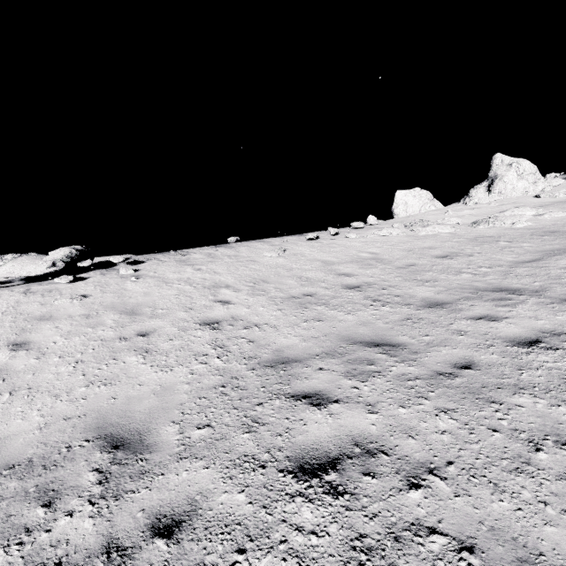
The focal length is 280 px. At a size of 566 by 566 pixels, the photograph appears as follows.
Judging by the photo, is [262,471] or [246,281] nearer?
[262,471]

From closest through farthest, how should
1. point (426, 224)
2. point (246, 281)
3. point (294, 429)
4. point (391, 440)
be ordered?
1. point (391, 440)
2. point (294, 429)
3. point (246, 281)
4. point (426, 224)

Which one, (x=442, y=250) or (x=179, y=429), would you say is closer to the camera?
(x=179, y=429)

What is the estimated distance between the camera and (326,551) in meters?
2.07

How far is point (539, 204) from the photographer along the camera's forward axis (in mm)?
13789

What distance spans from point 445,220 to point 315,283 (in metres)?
10.2

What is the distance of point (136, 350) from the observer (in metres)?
5.40

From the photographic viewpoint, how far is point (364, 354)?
4824 millimetres

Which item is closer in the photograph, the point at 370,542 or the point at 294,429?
the point at 370,542

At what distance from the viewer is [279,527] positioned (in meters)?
2.27

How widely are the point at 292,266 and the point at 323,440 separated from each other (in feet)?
25.2

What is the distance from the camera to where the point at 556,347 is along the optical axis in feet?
14.2

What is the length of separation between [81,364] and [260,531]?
4.41 meters

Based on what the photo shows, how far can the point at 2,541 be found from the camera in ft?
7.83

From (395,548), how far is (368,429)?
116 centimetres

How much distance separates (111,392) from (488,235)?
44.1ft

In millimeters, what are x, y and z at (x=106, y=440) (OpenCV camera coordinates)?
(-2126, 1902, 3410)

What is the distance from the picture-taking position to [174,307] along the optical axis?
23.4 ft

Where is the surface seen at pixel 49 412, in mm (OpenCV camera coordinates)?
(-3307, 1838, 4016)

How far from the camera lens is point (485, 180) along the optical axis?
17719 millimetres

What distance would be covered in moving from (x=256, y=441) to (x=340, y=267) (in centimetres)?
749

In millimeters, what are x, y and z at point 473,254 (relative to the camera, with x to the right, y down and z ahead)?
(6592, -994, 9789)

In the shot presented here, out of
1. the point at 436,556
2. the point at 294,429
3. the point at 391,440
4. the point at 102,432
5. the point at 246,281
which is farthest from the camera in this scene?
the point at 246,281
